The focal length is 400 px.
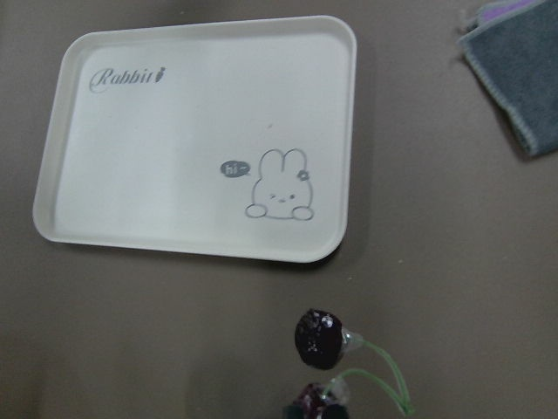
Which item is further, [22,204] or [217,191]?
[22,204]

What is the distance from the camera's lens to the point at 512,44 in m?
0.319

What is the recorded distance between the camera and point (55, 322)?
38.2 centimetres

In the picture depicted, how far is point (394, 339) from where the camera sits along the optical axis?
1.009 ft

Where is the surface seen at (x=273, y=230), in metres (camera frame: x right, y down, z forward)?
(-0.006, 0.019, 0.345)

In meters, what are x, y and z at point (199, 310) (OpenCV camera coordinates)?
(-0.070, 0.088, 0.349)

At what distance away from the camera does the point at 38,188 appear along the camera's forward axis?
15.83 inches

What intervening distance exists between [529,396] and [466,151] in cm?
18.3

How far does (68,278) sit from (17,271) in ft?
0.202

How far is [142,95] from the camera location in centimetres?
40.5

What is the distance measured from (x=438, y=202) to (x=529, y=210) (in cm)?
6.5

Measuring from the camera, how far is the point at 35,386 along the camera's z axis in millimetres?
374

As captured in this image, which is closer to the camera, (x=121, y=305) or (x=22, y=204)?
(x=121, y=305)

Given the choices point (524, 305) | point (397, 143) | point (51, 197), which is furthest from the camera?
point (51, 197)

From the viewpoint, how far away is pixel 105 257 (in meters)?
0.382

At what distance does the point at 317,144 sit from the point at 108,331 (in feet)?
0.829

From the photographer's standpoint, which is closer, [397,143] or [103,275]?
[397,143]

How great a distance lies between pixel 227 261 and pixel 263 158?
0.316 ft

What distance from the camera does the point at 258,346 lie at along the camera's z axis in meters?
0.331

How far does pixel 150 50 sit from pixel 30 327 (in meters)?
0.298

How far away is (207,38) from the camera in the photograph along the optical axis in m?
0.398

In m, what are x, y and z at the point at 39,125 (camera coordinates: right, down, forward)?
(-0.258, -0.089, 0.431)

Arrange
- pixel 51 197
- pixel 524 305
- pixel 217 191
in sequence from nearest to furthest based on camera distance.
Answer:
pixel 524 305 → pixel 217 191 → pixel 51 197
